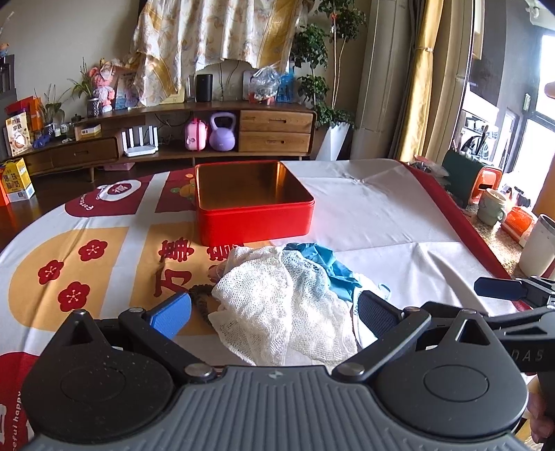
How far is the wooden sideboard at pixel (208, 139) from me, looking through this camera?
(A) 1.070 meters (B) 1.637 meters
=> (B)
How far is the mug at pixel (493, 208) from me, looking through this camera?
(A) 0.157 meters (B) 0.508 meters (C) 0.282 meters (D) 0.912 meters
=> (B)
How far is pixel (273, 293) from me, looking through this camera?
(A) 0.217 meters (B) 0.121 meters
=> (A)
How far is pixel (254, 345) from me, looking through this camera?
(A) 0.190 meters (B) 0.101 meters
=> (A)
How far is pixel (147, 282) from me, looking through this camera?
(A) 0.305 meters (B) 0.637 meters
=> (A)
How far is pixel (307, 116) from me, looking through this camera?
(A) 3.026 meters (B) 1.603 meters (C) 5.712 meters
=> (B)
